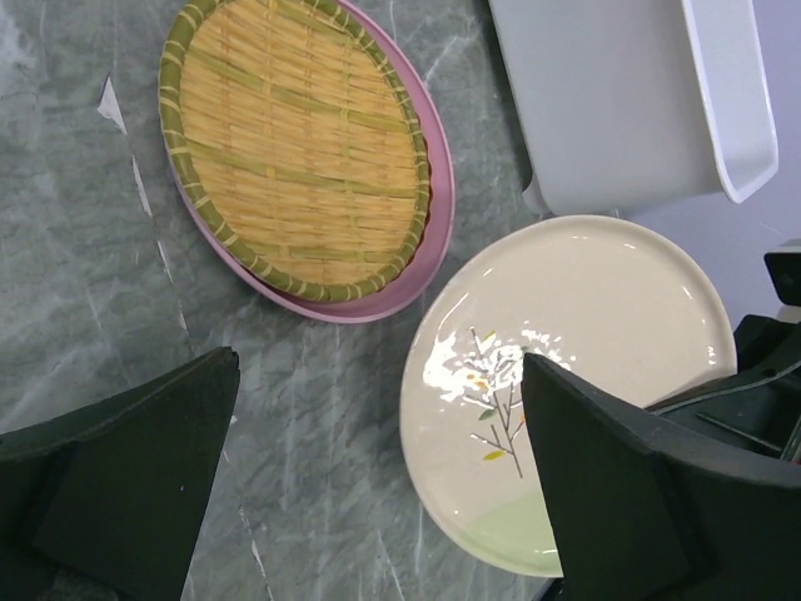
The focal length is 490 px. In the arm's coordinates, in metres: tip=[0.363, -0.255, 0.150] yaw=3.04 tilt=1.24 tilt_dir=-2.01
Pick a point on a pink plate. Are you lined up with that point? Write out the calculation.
Pink plate: at (409, 284)
Where the gripper would land if lowered straight down: (203, 379)
Gap right in the picture ≈ 0.115 m
Gap up in the picture ≈ 0.065 m
Picture right, in the arm's axes = (cos(yaw), sin(yaw)) = (cos(3.04), sin(3.04)) = (-0.995, 0.101)
Picture up, in the arm's axes = (-sin(yaw), cos(yaw)) = (-0.101, -0.995)
Move = gap right * picture right + gap up * picture up = 0.115 * (-0.995, 0.101) + 0.065 * (-0.101, -0.995) = (-0.121, -0.053) m
Target = tip + move = (0.363, -0.255) + (-0.121, -0.053) = (0.242, -0.308) m
Length of the move = sqrt((-0.121)^2 + (-0.053)^2) = 0.132 m
Lined up (within 0.02 m)? 0.132 >= 0.02, so no
